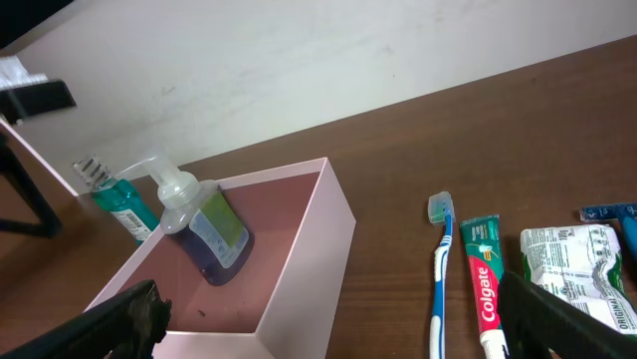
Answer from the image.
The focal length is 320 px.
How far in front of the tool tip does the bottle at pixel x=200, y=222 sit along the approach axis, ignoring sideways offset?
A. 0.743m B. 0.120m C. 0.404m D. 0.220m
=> D. 0.220m
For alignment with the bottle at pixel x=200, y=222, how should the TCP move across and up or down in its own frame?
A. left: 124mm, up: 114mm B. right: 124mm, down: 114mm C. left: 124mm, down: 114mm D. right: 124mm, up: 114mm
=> C. left: 124mm, down: 114mm
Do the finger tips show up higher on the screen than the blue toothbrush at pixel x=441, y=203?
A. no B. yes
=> A. no
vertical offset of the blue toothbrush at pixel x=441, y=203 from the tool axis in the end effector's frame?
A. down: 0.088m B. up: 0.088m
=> A. down: 0.088m
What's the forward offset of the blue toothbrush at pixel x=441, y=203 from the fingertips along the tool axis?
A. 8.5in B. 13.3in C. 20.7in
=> A. 8.5in
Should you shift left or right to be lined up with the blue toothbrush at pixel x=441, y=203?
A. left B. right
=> B. right
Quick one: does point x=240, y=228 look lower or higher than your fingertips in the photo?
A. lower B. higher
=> B. higher
